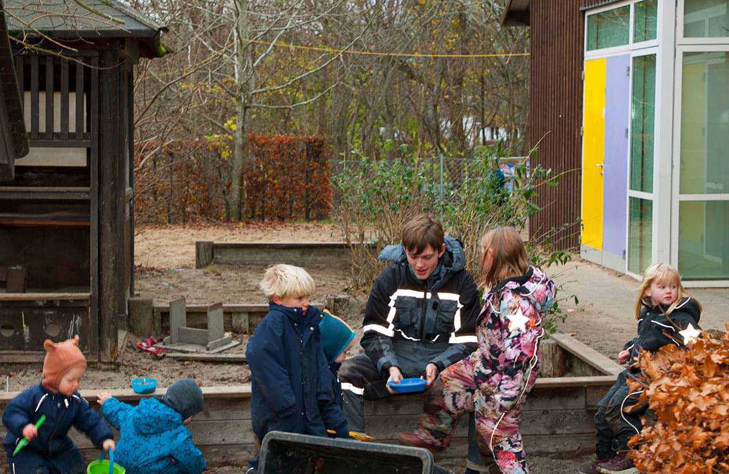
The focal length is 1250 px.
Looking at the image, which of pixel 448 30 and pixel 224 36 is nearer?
pixel 224 36

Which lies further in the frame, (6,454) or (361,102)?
(361,102)

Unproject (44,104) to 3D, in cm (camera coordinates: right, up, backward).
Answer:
(-256, 106, -1006)

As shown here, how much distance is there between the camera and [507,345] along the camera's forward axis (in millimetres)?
6194

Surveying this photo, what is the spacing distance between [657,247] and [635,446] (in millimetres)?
6882

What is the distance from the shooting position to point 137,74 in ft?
51.6

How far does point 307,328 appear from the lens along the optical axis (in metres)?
5.96

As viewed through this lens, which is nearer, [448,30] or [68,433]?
[68,433]

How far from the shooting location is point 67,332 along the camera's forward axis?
31.6 feet

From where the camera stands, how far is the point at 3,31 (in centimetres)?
429

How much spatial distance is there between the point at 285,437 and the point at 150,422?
101 cm

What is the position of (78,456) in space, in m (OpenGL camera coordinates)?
(-1.43, -1.10, -6.20)

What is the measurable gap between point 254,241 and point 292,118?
34.3 ft

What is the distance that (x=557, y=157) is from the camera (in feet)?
56.3

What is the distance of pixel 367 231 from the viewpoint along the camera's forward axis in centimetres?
1647

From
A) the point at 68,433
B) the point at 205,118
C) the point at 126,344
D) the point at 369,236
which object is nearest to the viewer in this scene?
the point at 68,433

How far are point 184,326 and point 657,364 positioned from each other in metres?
6.93

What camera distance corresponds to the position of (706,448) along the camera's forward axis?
3.44 meters

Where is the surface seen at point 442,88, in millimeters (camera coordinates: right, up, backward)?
(1783, 3388, -28904)

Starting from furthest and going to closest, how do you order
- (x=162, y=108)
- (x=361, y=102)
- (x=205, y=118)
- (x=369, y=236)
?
(x=361, y=102)
(x=205, y=118)
(x=162, y=108)
(x=369, y=236)

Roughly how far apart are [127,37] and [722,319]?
5290 millimetres

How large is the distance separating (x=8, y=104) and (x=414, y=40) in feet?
79.6

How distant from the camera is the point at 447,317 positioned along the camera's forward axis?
21.6 feet
